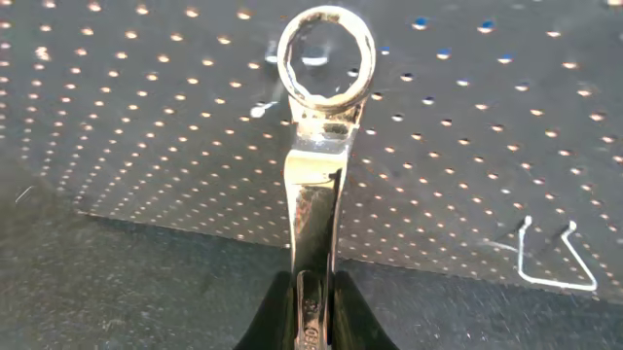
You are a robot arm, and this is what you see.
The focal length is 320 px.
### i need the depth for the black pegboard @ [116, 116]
21.8 cm

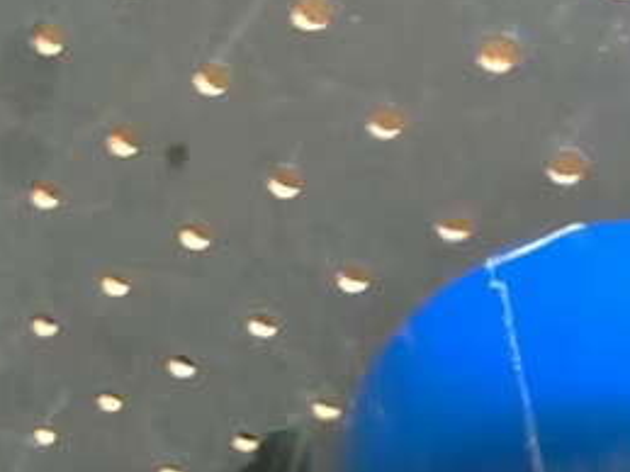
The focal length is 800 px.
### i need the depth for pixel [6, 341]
16.2 cm

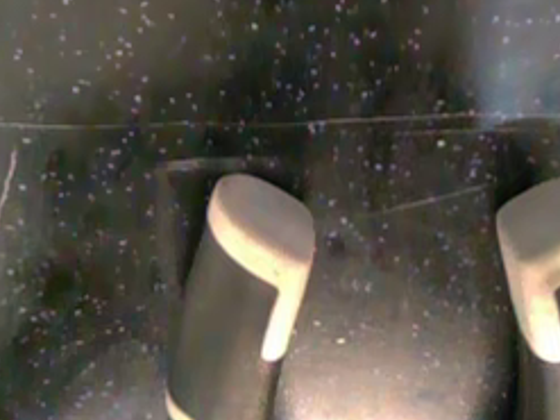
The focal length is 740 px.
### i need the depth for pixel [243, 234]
7.9 cm

